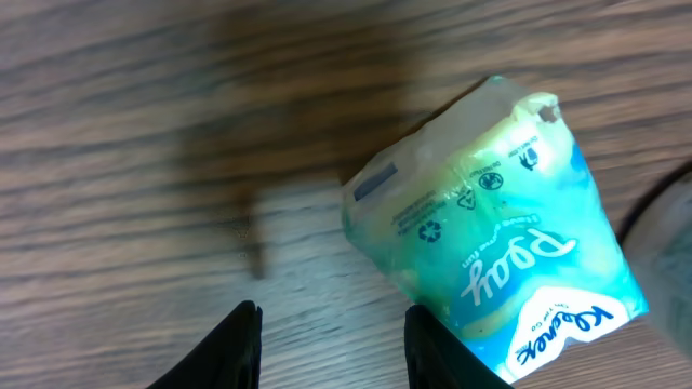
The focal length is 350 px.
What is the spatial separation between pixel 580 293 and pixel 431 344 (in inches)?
1.63

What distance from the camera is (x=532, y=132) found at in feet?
0.253

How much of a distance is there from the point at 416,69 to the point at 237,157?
5.0 cm

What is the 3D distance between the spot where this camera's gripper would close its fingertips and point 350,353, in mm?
39

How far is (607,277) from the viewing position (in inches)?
3.39

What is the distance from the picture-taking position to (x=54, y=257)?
0.097 meters

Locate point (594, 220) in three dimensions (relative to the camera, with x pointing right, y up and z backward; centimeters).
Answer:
(6.1, -0.7, -8.5)

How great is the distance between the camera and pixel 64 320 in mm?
107

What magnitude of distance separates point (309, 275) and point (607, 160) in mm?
95

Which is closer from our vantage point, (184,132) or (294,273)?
(184,132)

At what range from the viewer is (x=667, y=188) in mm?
109

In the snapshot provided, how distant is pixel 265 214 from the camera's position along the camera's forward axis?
0.099 metres

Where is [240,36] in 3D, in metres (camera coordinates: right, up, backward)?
(-0.023, 0.035, -0.079)

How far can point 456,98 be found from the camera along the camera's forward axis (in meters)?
0.090

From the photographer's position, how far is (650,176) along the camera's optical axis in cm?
10.7

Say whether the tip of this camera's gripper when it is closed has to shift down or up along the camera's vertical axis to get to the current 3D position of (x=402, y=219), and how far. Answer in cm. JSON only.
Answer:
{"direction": "up", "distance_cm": 2.9}

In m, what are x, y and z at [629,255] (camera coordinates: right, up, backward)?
(0.091, -0.020, -0.110)

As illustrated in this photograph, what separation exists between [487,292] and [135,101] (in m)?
0.094

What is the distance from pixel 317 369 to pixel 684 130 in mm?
139

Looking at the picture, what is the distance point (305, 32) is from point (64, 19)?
0.168 ft

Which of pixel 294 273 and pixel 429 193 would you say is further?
pixel 294 273

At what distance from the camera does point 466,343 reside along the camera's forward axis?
0.084m

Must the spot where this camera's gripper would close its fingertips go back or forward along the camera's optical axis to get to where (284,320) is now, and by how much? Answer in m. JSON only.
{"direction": "forward", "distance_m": 0.021}

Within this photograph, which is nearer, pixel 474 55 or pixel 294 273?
pixel 474 55

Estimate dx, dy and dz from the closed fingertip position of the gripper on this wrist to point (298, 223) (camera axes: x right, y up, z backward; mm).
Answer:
(-12, 26, -6)
